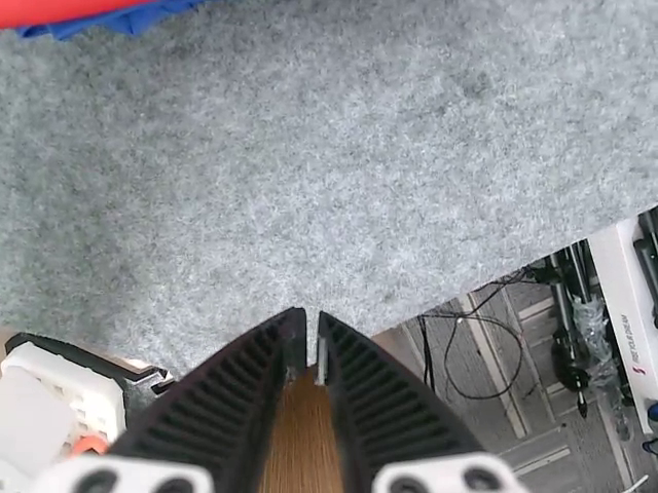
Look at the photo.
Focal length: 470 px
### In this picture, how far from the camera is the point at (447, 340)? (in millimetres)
About 1136 millimetres

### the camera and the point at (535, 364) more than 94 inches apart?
No

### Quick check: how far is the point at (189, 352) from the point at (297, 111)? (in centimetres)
About 14.2 centimetres

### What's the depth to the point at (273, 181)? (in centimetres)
About 22.6 centimetres

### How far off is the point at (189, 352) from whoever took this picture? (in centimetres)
About 25.6 centimetres

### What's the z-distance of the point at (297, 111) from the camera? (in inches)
About 8.5 inches

